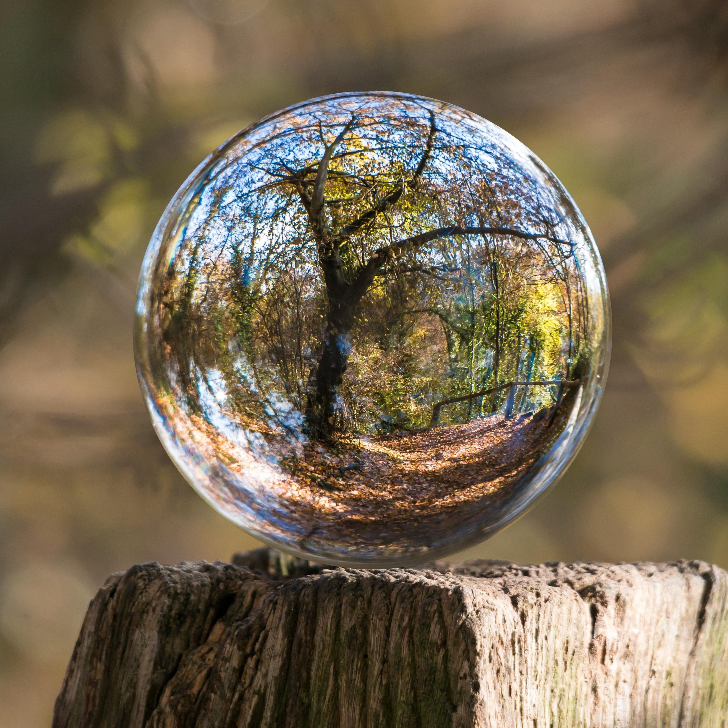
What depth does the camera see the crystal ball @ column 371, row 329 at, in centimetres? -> Approx. 18.3 cm
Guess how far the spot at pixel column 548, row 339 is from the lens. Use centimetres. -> Approx. 19.2 cm
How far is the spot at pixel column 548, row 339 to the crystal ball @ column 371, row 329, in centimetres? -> Approx. 3.2 cm
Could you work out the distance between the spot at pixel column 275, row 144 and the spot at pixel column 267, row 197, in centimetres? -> Approx. 1.2 cm
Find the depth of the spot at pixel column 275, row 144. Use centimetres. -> Approx. 19.5 cm
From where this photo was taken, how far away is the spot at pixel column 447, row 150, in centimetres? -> Approx. 19.0 cm
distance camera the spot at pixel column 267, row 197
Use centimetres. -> Approx. 18.8 cm
